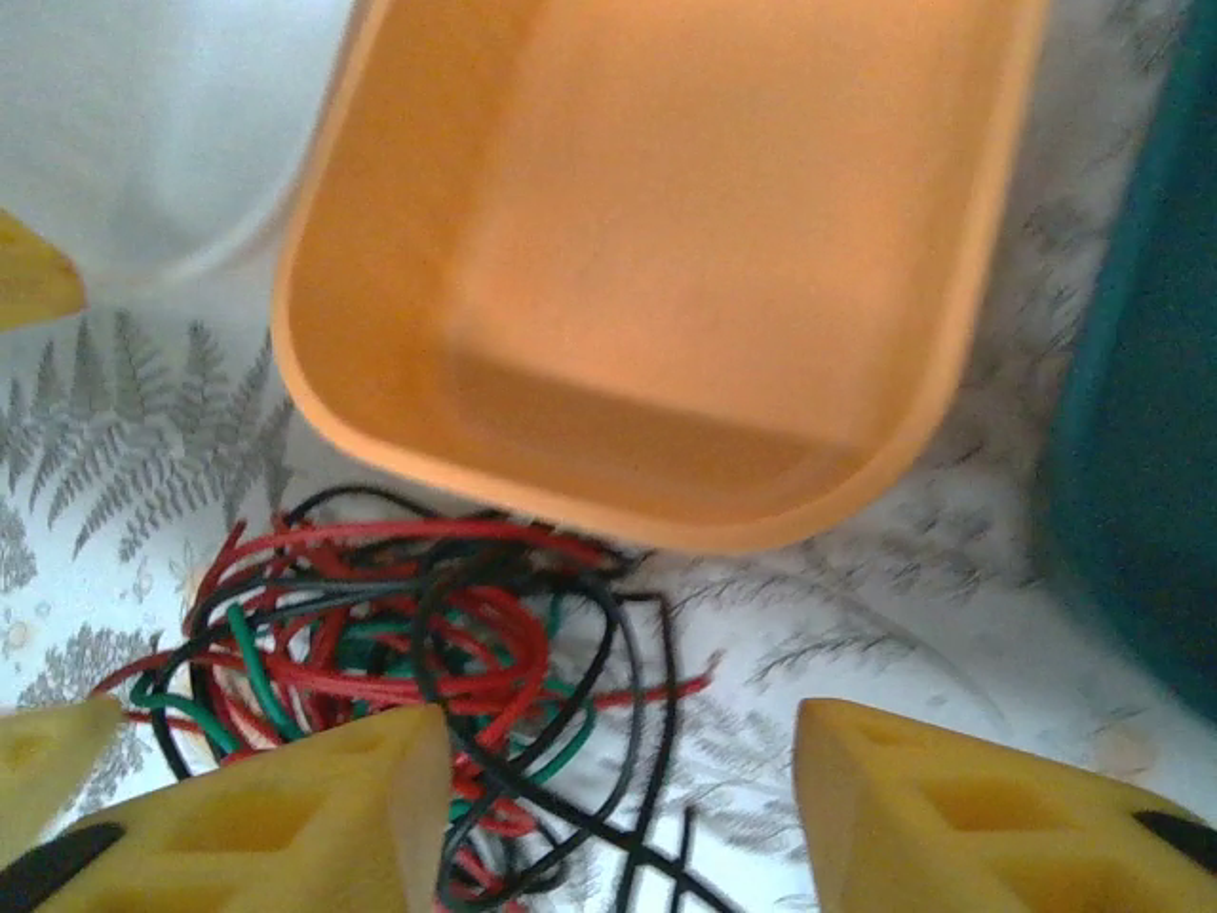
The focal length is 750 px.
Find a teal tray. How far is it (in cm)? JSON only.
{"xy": [1126, 518], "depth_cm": 18.3}
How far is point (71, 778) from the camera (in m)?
0.12
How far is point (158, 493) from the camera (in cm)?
26.3
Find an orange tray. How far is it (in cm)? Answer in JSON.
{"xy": [636, 265], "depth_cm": 23.1}
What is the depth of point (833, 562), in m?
0.20
